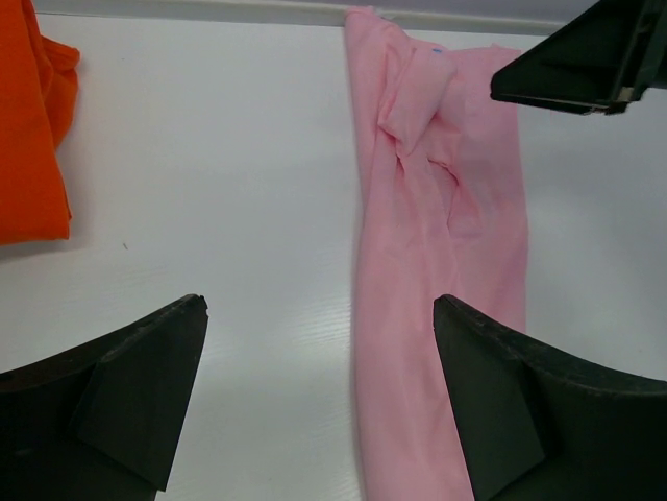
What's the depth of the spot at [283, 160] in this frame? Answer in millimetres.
407 millimetres or so.
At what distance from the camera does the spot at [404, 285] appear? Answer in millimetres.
402 millimetres from the camera.
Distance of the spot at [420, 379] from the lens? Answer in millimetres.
That's 376 millimetres.
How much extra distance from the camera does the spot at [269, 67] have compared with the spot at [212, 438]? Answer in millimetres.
Just about 116 millimetres.
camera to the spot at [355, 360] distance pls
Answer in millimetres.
366 millimetres from the camera.
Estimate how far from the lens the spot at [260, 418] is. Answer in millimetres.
About 333 millimetres.
